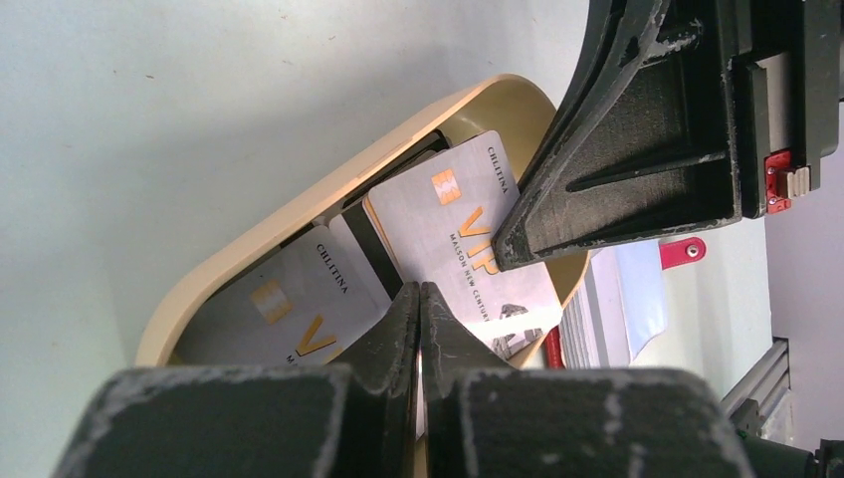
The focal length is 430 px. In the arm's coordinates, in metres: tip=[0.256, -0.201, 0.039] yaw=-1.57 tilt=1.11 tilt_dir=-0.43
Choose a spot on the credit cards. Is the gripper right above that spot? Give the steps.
Credit cards: pixel (448, 234)
Spot straight below the gripper: (366, 288)
Gap right in the image ≈ 0.013 m
Gap up in the image ≈ 0.021 m
Image right, in the arm's axes = (cos(yaw), sin(yaw)) = (cos(-1.57), sin(-1.57)) = (0.001, -1.000)
Image up, in the arm's axes = (-sin(yaw), cos(yaw)) = (1.000, 0.001)
Move = gap right * image right + gap up * image up = 0.013 * (0.001, -1.000) + 0.021 * (1.000, 0.001) = (0.021, -0.013) m
Target = tip + move = (0.256, -0.201) + (0.021, -0.013) = (0.277, -0.214) m
Length of the move = sqrt(0.021^2 + (-0.013)^2) = 0.025 m
Lined up (within 0.02 m)? 0.025 >= 0.02, so no
